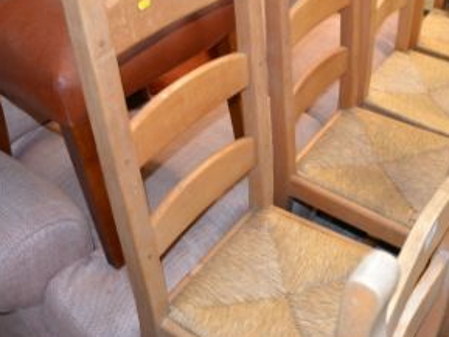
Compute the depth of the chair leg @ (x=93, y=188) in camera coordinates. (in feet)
The range from the camera to the chair leg @ (x=93, y=188) is 5.0 feet.
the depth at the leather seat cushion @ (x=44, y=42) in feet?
The depth of the leather seat cushion @ (x=44, y=42) is 4.9 feet.
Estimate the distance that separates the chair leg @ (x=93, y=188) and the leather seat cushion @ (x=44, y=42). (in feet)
The straight-line distance between the chair leg @ (x=93, y=188) and the leather seat cushion @ (x=44, y=42) is 1.0 feet.
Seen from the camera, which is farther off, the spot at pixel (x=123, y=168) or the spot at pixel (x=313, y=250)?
Ranking the spot at pixel (x=123, y=168) and the spot at pixel (x=313, y=250) by depth, the farther comes out as the spot at pixel (x=313, y=250).
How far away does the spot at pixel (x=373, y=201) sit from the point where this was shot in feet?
The spot at pixel (x=373, y=201) appears at a camera distance of 5.7 feet.
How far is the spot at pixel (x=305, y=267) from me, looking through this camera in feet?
The spot at pixel (x=305, y=267) sits 5.2 feet from the camera.
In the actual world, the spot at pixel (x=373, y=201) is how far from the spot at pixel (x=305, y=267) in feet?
The actual distance between the spot at pixel (x=373, y=201) and the spot at pixel (x=305, y=267) is close to 0.8 feet.
